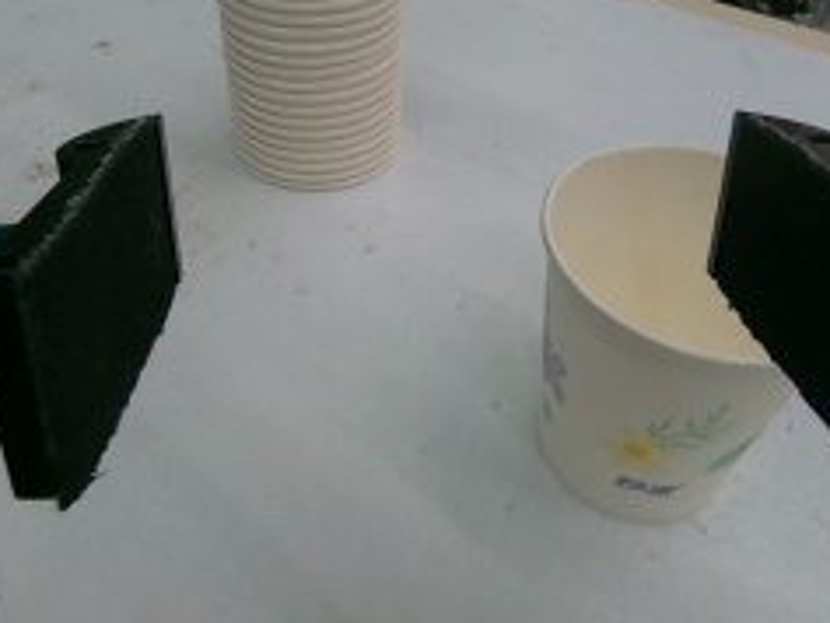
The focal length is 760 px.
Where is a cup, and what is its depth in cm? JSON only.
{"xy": [667, 390], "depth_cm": 15.8}
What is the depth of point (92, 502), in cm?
20.7
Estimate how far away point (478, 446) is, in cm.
22.2
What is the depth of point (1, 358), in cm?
6.9
